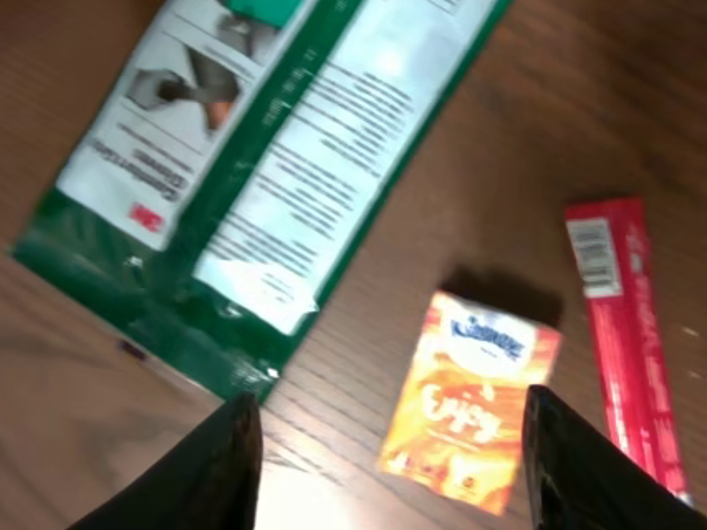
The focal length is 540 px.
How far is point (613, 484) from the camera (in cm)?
6.2
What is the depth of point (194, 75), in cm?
24.0
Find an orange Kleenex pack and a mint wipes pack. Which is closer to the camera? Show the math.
Orange Kleenex pack: at (484, 356), depth ≈ 21.2 cm
Mint wipes pack: at (305, 53), depth ≈ 23.9 cm
Comparison: 21.2 < 23.9
Answer: orange Kleenex pack
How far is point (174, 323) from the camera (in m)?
0.24
